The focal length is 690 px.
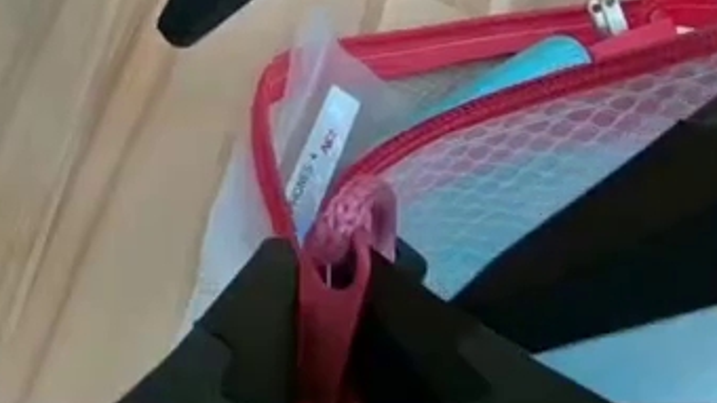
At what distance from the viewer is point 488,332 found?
0.077 m

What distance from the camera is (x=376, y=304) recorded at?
83mm

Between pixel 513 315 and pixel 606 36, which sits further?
pixel 606 36

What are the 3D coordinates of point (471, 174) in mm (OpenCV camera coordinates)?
(22, -6, 144)

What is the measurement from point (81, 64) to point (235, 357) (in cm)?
16.2

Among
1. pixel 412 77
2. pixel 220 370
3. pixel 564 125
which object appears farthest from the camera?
pixel 412 77

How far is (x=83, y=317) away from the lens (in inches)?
7.91

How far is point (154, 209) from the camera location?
0.694 feet

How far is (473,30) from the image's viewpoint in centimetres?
25.6

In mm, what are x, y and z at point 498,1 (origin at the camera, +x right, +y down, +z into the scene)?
(54, -80, 278)

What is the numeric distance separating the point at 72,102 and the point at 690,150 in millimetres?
168

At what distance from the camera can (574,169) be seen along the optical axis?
151 mm

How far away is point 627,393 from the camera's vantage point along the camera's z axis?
0.496 feet

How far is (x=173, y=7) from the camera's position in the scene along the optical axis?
85 millimetres

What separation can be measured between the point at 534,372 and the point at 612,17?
0.776 feet

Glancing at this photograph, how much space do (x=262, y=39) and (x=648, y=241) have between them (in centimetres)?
16.8

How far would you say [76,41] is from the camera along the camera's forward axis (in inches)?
7.84

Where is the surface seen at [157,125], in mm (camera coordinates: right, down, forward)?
(-65, -24, 212)

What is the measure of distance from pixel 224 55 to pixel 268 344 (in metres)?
0.169

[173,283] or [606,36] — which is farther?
[606,36]

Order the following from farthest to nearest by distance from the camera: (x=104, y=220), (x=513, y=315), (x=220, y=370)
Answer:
(x=104, y=220), (x=513, y=315), (x=220, y=370)

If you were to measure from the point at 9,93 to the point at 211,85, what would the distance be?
0.064 m

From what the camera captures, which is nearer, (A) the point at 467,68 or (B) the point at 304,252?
(B) the point at 304,252
